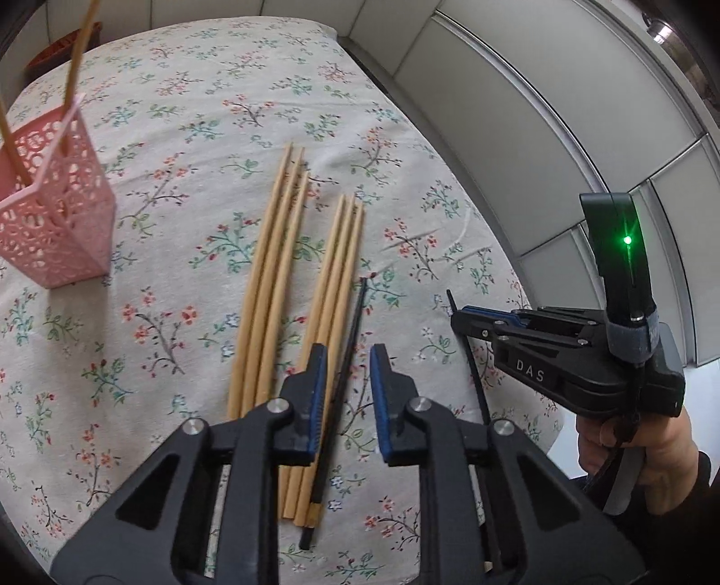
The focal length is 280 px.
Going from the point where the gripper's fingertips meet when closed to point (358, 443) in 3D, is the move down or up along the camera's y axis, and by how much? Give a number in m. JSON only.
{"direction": "down", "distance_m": 0.068}

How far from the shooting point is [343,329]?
0.181m

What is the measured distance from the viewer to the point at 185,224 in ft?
0.552

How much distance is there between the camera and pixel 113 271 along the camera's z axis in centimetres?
13.9

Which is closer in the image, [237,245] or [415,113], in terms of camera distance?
[237,245]

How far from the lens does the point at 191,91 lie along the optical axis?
207mm

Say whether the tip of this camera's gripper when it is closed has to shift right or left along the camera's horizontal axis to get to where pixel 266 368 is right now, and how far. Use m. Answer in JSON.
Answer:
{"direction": "left", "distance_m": 0.046}

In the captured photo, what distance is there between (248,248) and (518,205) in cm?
66.4

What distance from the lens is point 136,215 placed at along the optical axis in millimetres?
156

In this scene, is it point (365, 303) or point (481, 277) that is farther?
point (481, 277)

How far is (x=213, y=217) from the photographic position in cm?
17.7

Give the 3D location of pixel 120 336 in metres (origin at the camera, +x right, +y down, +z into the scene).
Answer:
(-0.142, 0.033, 0.129)

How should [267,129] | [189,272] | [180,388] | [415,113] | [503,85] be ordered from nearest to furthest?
[180,388] < [189,272] < [267,129] < [503,85] < [415,113]

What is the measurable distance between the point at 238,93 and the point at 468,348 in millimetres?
331

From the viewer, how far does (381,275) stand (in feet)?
0.668

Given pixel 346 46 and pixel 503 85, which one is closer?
pixel 503 85

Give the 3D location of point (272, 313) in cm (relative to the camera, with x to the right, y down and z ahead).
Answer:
(-4.5, 1.8, 16.2)

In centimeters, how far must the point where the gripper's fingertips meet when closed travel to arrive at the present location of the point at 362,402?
5.6

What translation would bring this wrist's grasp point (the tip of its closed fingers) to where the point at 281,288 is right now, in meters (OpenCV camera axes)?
(-0.040, -0.032, 0.039)

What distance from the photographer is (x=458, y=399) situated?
189mm

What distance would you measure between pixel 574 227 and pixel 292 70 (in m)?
0.629

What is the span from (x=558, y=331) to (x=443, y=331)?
93 millimetres

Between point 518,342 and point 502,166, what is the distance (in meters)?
0.637

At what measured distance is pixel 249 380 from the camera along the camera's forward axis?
0.145 meters

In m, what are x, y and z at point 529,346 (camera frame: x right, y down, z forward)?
(0.100, 0.035, 0.126)

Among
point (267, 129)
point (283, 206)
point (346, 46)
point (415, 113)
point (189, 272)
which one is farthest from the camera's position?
point (346, 46)

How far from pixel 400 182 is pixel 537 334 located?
0.580ft
